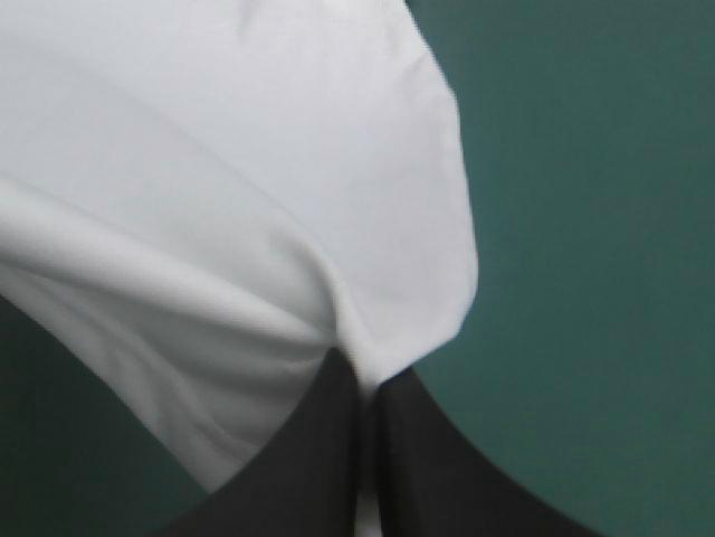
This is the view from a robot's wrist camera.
> Point column 491, row 46 — depth?
A. 52cm
B. 26cm
C. 74cm
D. 37cm
D. 37cm
> Point column 498, row 200 — depth?
A. 35cm
B. 66cm
C. 237cm
D. 126cm
A. 35cm
> Point column 274, row 503 — depth?
A. 7cm
B. 4cm
C. 10cm
A. 7cm
> Point column 377, row 462 — depth?
A. 11cm
B. 5cm
A. 11cm
> Point column 184, row 483 — depth?
A. 9cm
B. 30cm
C. 5cm
D. 16cm
B. 30cm
> Point column 530, row 239 — depth?
A. 18cm
B. 35cm
B. 35cm
